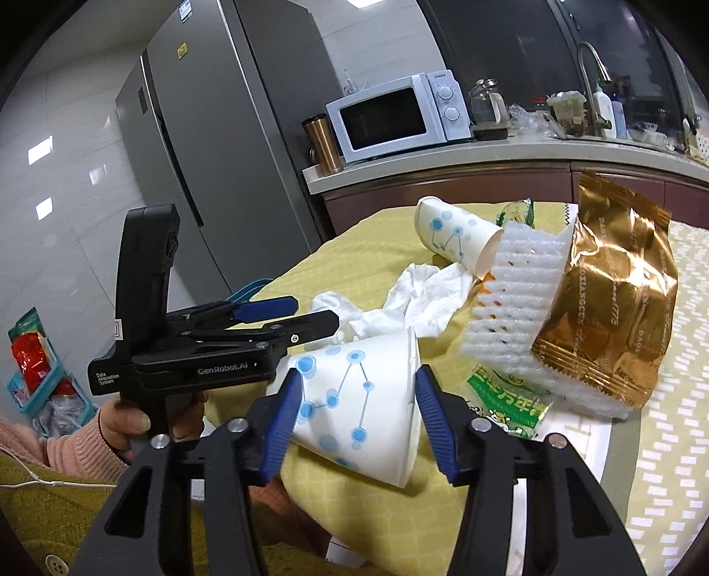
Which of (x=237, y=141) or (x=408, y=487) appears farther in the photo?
(x=237, y=141)

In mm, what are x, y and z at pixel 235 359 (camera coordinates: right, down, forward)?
(-58, 26, 121)

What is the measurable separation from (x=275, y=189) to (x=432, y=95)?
568 mm

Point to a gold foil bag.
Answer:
[607,310]

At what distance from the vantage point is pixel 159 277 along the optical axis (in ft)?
0.397

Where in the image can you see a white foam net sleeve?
(514,301)

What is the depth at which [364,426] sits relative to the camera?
0.117 metres

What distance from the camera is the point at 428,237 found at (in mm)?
258

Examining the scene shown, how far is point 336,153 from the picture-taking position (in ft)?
2.467

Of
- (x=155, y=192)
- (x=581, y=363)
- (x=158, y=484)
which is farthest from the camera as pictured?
(x=155, y=192)

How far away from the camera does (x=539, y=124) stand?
686 mm

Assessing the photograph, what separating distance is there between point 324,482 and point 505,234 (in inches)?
6.56

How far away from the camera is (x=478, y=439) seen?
0.218 feet

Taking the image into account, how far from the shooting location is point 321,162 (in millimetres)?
757

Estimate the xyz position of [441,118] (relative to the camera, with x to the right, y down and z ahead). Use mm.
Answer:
(265, -588, 670)

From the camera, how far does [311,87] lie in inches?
30.67

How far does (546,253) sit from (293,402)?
0.454 ft

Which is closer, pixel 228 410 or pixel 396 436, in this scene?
pixel 396 436

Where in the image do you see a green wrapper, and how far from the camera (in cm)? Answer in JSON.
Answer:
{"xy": [510, 399], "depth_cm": 12.1}

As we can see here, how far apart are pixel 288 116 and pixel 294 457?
0.906 m
